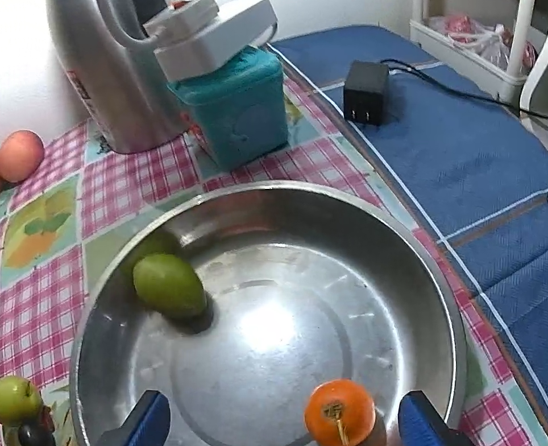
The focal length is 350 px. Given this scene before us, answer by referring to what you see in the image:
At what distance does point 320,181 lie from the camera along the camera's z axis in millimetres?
281

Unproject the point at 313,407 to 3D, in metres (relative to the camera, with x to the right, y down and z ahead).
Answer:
(0.020, 0.090, 0.154)

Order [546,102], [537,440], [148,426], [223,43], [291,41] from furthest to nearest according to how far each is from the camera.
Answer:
[291,41], [546,102], [223,43], [537,440], [148,426]

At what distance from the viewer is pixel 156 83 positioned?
31.5cm

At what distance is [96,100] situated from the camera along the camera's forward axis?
1.001ft

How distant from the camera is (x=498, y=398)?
0.514 ft

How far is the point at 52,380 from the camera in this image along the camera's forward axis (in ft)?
0.695

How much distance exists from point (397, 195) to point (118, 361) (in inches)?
9.32

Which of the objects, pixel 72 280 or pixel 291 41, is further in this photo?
pixel 291 41

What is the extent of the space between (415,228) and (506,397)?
13.3 centimetres

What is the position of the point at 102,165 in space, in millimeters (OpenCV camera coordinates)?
(-192, -74, 361)

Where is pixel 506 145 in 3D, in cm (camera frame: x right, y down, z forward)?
(22.4, -9.0, 28.5)

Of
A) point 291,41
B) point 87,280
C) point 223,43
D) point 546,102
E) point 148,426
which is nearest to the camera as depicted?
point 148,426

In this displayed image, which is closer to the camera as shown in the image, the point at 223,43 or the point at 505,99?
the point at 223,43

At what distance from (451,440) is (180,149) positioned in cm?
33.5

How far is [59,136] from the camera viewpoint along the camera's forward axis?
439mm

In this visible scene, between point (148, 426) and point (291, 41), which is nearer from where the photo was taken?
point (148, 426)

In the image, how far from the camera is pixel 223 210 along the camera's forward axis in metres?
0.245

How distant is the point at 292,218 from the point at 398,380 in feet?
0.415

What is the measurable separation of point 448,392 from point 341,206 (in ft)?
0.423

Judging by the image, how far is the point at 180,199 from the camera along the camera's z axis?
0.295 meters

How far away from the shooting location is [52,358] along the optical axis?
0.732ft

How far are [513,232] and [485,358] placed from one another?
0.359ft
